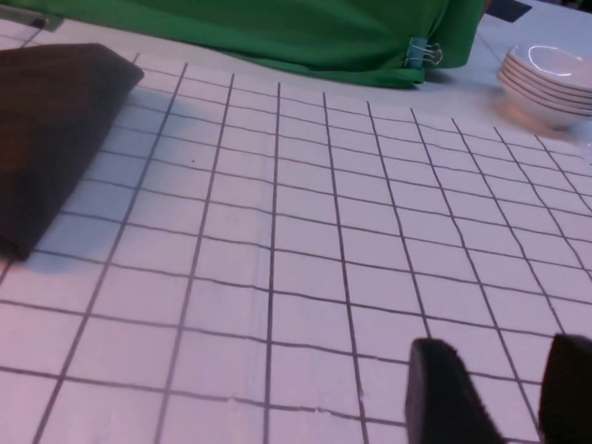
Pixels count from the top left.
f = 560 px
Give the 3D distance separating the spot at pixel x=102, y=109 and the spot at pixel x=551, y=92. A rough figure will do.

It comes to 44 cm.

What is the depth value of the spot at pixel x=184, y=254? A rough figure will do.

I'd estimate 34 cm.

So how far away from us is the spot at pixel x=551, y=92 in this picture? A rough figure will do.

About 57 cm from the camera.

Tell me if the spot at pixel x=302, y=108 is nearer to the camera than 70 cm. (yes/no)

yes

